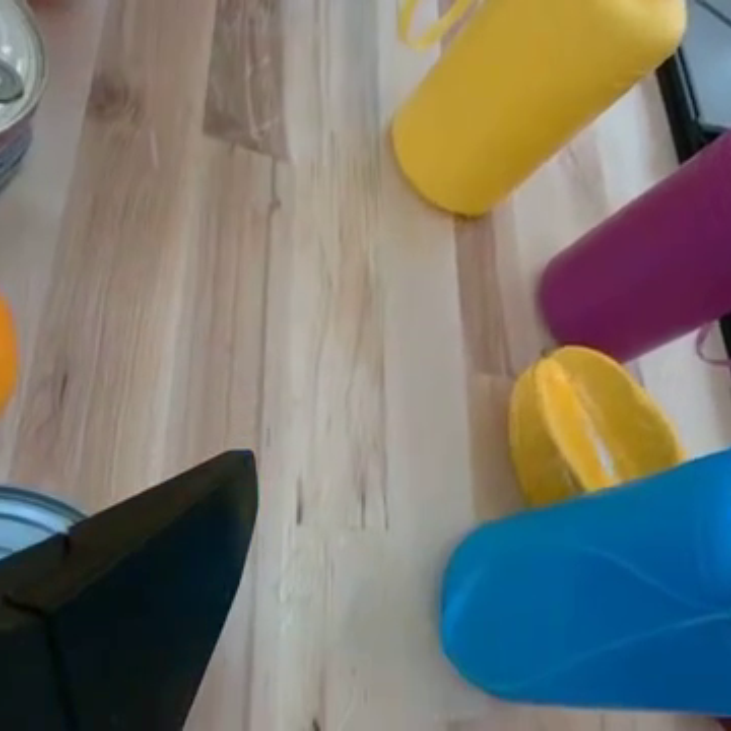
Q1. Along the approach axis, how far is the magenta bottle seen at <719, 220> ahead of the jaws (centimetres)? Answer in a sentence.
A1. The fingertips would draw level with the magenta bottle seen at <719, 220> after a forward move of 19.0 cm.

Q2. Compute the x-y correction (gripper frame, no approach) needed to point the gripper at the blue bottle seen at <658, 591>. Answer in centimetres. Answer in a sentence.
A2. Move the gripper 4.9 cm to the right and 6.1 cm down.

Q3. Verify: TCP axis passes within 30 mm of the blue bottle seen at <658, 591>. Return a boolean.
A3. False

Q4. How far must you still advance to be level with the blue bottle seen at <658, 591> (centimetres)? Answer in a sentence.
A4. Depth-wise, along the approach, the blue bottle seen at <658, 591> lies in front of the fingers by 4.7 cm.

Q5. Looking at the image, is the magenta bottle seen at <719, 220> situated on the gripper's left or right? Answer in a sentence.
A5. Relative to the gripper, the magenta bottle seen at <719, 220> is on the right.

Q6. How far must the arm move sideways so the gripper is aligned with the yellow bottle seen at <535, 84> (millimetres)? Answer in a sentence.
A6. With respect to the gripper tips, the lateral displacement of the yellow bottle seen at <535, 84> is 31 mm to the right.

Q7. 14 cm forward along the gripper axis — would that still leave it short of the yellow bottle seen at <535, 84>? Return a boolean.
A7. True

